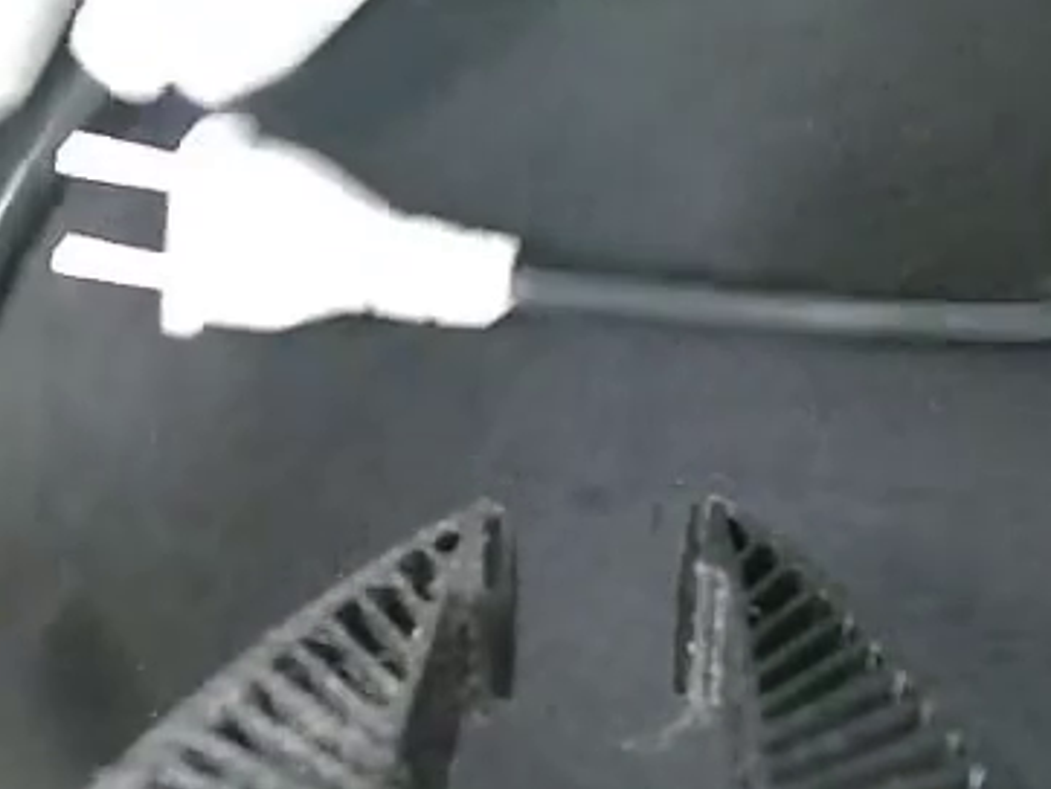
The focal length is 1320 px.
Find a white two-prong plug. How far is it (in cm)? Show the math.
Location: (277, 239)
Edges: (281, 144), (286, 327)
Size in the image = √((286 − 281)² + (327 − 144)²) = 183 px
Actual size ≈ 2.2 cm
Distance from the camera = focal length × actual size / size in the image = 1320 × 2.2 / 183 = 15.9 cm
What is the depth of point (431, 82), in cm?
15.3
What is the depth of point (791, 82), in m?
0.146
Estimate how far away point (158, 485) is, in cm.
17.8
